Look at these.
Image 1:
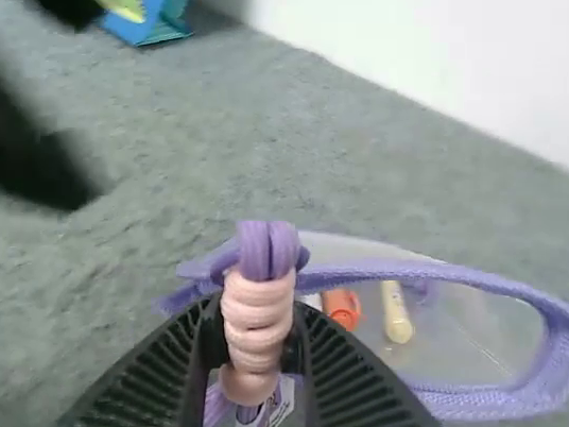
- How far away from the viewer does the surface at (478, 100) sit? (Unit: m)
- About 0.478 m.
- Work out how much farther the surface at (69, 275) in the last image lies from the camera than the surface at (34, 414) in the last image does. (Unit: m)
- Something like 0.063 m.
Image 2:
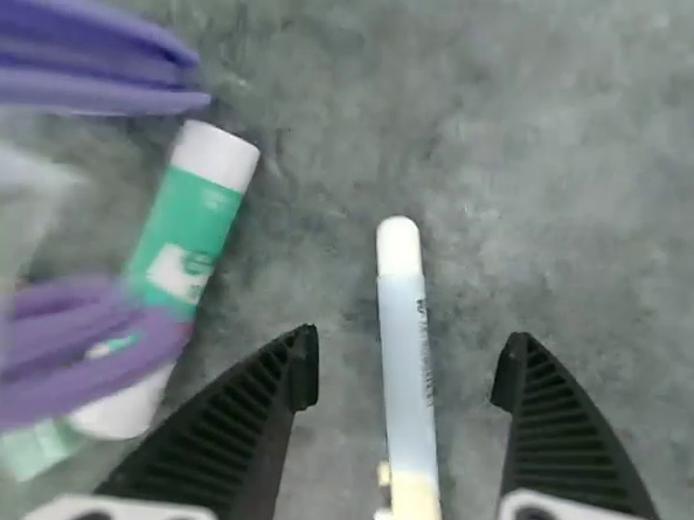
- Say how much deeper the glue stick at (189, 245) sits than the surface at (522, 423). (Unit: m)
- By about 0.044 m.
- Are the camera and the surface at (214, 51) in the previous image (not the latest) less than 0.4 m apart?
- no
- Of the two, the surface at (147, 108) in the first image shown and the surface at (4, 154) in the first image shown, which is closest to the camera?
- I'd say the surface at (4, 154) in the first image shown.
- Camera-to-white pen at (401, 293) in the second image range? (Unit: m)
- Depth: 0.137 m.
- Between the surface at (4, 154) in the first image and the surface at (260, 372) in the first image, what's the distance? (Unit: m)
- Close to 0.067 m.
